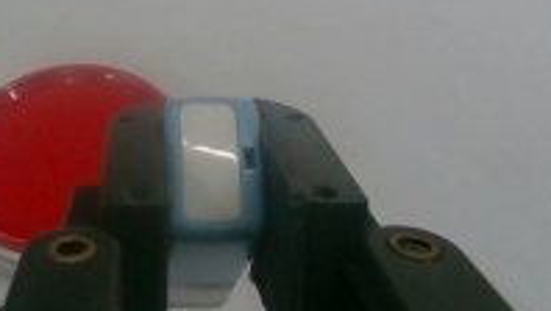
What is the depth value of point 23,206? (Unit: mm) About 175 mm.
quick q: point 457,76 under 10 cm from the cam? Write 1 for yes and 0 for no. 0
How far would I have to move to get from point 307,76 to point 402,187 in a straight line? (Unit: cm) About 5.6 cm.
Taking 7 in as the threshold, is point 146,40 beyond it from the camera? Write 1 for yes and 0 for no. 1
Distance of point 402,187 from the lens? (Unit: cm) About 21.2 cm.
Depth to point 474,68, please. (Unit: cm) About 25.0 cm.
